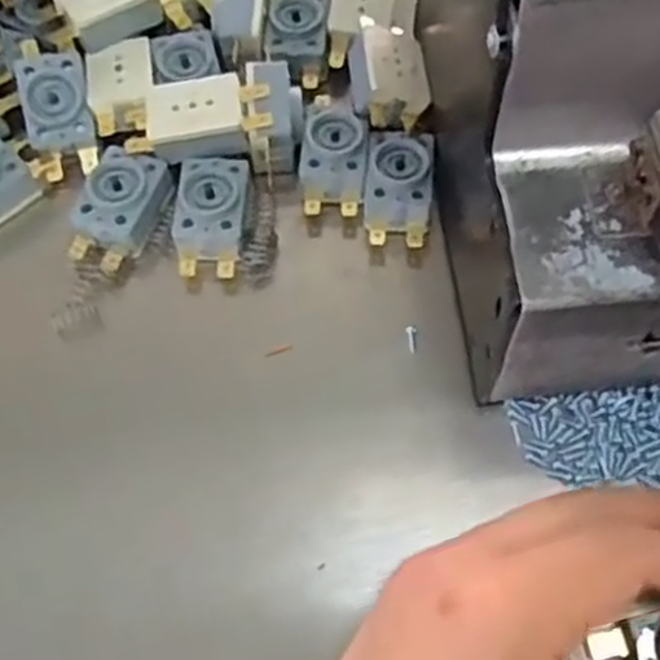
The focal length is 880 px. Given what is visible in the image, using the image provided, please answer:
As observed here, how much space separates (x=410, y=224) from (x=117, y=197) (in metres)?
0.115

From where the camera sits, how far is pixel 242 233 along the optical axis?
34.5cm

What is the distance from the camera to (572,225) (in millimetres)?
261

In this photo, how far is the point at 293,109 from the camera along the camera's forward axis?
35.7 cm

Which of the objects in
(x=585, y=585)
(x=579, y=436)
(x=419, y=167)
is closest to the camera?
(x=585, y=585)

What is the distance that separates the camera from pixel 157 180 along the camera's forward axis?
35.2cm

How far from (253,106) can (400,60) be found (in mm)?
63

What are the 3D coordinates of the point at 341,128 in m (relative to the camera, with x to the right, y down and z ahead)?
(0.005, -0.081, 0.357)

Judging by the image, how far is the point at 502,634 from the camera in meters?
0.213

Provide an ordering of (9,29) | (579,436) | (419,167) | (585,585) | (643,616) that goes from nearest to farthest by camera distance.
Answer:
(585,585) < (643,616) < (579,436) < (419,167) < (9,29)

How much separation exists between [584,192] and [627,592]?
0.385 ft

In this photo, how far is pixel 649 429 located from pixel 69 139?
0.833ft

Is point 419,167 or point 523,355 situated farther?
point 419,167

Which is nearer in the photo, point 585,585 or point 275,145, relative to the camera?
point 585,585

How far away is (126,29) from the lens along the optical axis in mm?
380

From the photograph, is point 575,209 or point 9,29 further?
point 9,29

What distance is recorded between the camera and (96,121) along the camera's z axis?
1.194ft

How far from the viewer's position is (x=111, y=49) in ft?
1.227

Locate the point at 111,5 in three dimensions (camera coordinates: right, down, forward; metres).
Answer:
(-0.090, -0.134, 0.372)

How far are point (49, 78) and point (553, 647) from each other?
0.945 ft

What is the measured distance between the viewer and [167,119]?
34.7 cm

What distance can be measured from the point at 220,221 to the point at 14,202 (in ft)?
0.283

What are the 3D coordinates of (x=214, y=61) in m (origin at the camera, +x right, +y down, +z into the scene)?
(-0.049, -0.113, 0.378)
